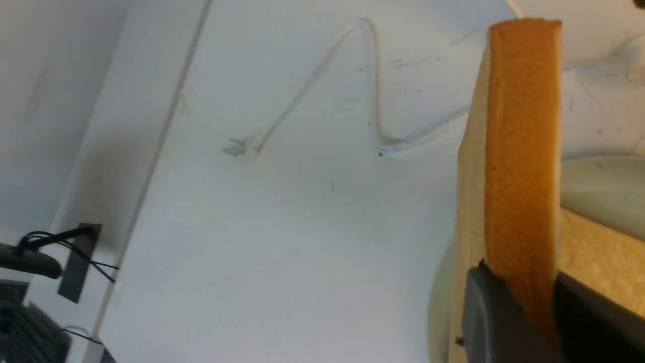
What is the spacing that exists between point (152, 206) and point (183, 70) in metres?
0.285

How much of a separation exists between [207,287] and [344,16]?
378mm

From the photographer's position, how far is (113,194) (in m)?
1.029

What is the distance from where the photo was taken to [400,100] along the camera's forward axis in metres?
0.423

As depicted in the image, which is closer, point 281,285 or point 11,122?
point 281,285

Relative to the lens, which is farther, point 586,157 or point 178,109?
point 178,109

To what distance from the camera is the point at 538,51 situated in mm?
99

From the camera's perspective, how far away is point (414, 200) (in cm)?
37.4

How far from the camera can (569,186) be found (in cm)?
27.7

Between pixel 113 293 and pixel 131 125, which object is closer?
pixel 113 293

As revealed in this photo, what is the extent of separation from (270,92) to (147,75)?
24.01 inches

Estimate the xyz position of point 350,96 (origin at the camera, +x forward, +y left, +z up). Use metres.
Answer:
(0.483, -0.019, 0.099)

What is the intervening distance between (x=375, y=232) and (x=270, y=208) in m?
0.176

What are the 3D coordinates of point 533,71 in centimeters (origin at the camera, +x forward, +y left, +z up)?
(9.9, -4.3, 2.5)

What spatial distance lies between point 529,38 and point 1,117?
1.435 m

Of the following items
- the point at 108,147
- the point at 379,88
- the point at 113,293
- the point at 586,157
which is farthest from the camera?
the point at 108,147

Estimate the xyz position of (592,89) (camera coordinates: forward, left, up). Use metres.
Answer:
(0.292, -0.165, 0.063)

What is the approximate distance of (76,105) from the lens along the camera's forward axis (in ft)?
4.431

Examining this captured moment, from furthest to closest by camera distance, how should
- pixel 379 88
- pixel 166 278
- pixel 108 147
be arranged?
pixel 108 147
pixel 166 278
pixel 379 88

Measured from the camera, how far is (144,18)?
4.342 feet

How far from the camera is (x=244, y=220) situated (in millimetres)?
574

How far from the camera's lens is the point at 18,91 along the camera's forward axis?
122.2 centimetres

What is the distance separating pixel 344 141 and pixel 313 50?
0.165 m
